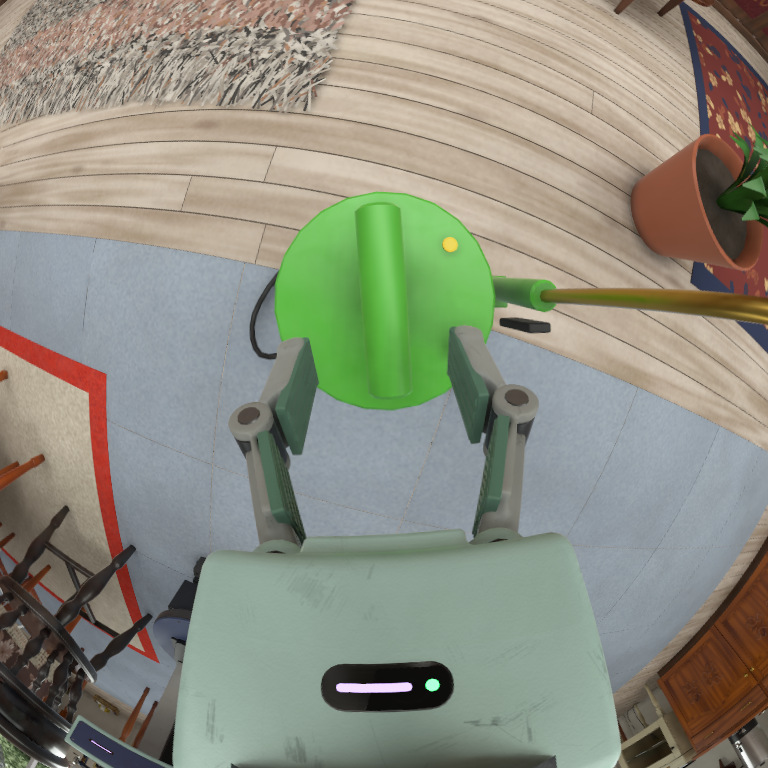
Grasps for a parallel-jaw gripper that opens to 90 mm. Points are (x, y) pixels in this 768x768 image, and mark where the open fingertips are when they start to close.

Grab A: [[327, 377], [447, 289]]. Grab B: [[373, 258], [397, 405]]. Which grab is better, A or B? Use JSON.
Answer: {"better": "A", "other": "finger_hits_object"}

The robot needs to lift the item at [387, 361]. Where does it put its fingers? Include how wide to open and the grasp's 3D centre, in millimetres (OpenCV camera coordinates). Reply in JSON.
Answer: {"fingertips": [[343, 304], [424, 298]], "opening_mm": 46, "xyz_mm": [0, -47, 189]}

